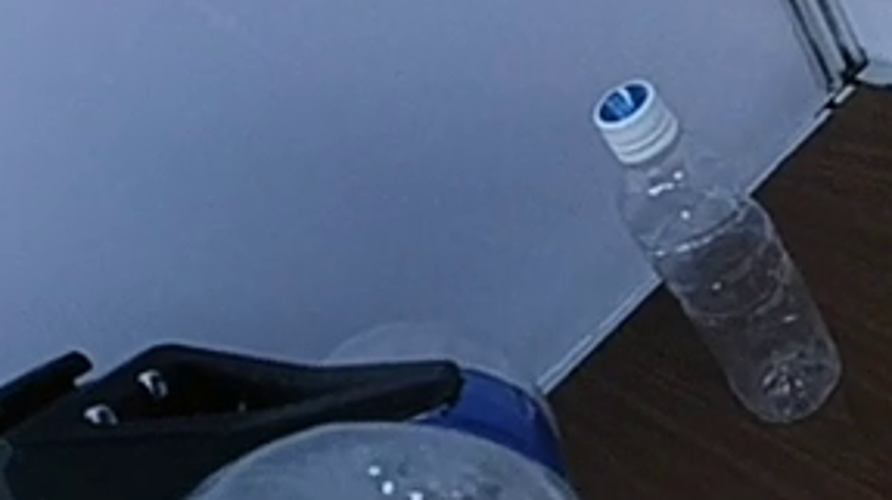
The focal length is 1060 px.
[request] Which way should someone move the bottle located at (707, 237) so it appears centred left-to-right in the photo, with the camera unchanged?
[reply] Left.
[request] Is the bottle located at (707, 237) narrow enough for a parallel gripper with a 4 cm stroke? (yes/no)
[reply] No.
